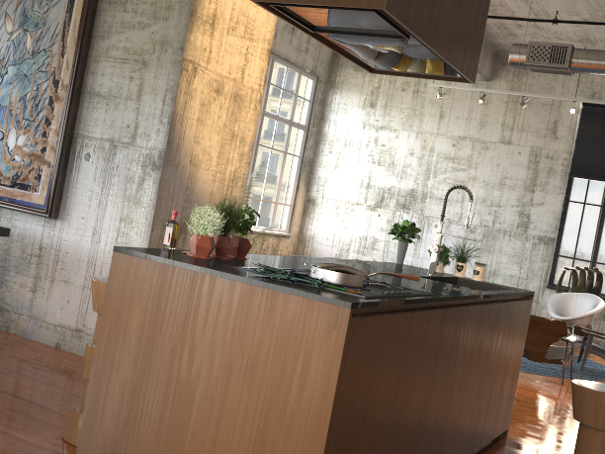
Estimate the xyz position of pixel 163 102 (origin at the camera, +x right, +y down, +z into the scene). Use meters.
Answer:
(-1.16, -1.04, 7.24)

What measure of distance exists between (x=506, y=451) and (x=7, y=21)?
576 centimetres

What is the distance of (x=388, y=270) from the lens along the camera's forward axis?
6599 mm

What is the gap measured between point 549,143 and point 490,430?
35.9 ft

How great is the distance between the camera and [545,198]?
55.5 ft

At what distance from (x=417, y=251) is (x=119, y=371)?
14.1 meters

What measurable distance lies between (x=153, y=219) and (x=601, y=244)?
11.5 metres

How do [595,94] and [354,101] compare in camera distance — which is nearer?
[595,94]

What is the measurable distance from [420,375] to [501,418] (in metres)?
2.74

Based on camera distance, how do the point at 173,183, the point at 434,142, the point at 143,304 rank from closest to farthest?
1. the point at 143,304
2. the point at 173,183
3. the point at 434,142

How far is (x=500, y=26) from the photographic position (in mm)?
15284

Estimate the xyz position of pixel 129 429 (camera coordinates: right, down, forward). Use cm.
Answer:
(-82, 95, 409)

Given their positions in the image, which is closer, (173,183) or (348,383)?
(348,383)

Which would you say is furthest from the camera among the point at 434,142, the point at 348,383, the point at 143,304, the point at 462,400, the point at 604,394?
the point at 434,142

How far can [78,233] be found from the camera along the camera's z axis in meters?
7.53

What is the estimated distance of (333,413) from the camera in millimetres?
3719

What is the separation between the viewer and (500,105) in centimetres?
1735

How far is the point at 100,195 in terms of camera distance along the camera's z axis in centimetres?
746

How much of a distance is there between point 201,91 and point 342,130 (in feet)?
37.0

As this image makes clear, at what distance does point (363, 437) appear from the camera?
4139 millimetres

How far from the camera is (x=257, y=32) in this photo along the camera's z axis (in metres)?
8.25

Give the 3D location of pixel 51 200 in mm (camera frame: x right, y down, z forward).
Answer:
(-2190, -232, 7516)

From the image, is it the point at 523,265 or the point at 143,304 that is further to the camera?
the point at 523,265
